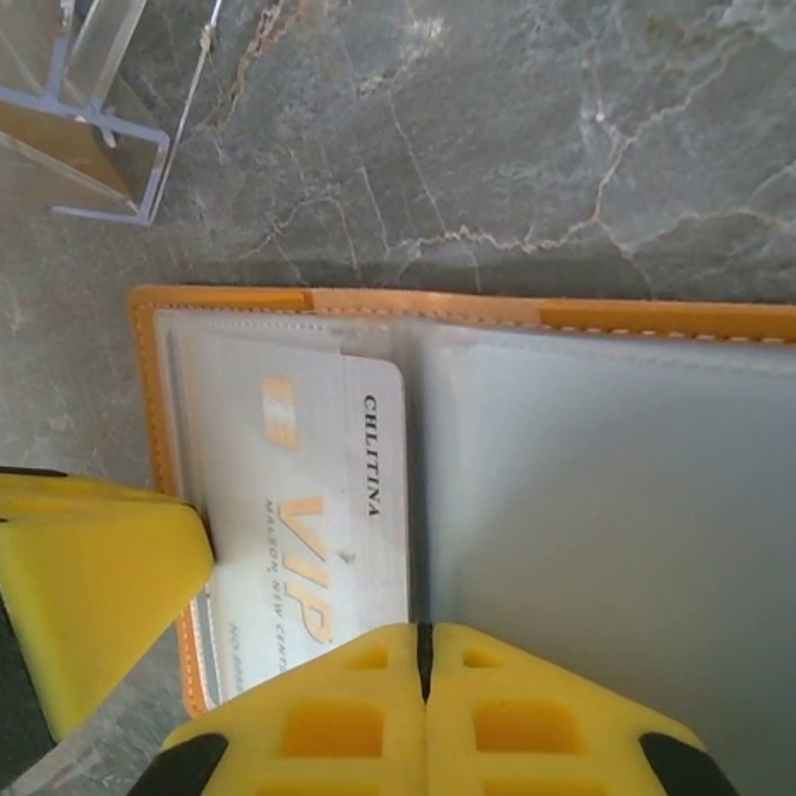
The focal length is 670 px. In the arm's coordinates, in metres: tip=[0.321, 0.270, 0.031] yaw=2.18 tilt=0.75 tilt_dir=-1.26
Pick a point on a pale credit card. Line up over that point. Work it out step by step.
Pale credit card: at (299, 424)
Going straight down, the gripper lands at: (472, 631)
Offset right in the picture ≈ -0.033 m
Offset up in the picture ≈ 0.026 m
Picture right, in the arm's axes = (cos(yaw), sin(yaw)) = (cos(2.18), sin(2.18)) = (-0.572, 0.820)
Picture up, in the arm's axes = (-sin(yaw), cos(yaw)) = (-0.820, -0.572)
Move = offset right × picture right + offset up × picture up = -0.033 × (-0.572, 0.820) + 0.026 × (-0.820, -0.572) = (-0.002, -0.042) m
Target = tip + move = (0.321, 0.270) + (-0.002, -0.042) = (0.319, 0.228) m
Distance to move = √((-0.002)² + (-0.042)²) = 0.042 m
Already lined up (within 0.02 m)? 0.042 ≥ 0.02, so no
